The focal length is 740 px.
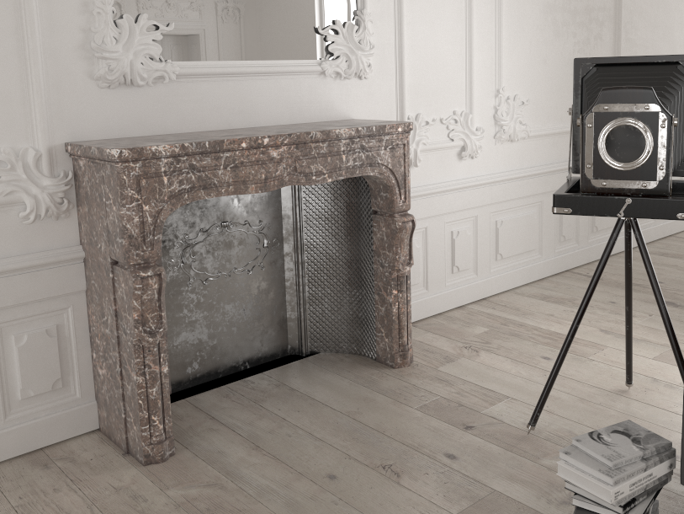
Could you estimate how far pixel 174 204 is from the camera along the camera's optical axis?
2.86 m

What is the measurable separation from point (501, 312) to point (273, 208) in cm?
166

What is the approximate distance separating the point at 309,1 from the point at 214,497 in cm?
233

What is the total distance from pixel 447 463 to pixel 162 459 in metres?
1.11

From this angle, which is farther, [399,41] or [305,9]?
[399,41]

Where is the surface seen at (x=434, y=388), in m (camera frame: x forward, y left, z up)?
(3.58, -0.44, -0.62)

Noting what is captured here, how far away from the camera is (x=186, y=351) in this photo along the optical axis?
3.67 meters

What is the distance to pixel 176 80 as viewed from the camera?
3265 mm

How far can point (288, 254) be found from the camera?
13.0ft

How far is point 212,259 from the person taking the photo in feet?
12.1

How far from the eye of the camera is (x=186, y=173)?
2.87 m

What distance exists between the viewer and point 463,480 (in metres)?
2.79

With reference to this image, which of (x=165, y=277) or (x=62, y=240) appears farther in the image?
(x=62, y=240)

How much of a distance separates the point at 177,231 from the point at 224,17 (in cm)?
102

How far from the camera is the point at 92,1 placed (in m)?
2.97

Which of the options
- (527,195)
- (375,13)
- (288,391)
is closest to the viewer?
(288,391)

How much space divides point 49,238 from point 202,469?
3.62ft

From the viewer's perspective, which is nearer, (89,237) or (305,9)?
(89,237)

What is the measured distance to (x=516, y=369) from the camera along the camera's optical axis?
3.75 meters

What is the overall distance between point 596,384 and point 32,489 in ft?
8.06

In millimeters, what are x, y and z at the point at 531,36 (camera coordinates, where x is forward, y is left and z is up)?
(4811, -1260, 1462)

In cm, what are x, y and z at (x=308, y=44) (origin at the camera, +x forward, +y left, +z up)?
(369, 17, 107)

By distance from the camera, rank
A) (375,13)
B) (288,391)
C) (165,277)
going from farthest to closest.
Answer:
(375,13)
(288,391)
(165,277)
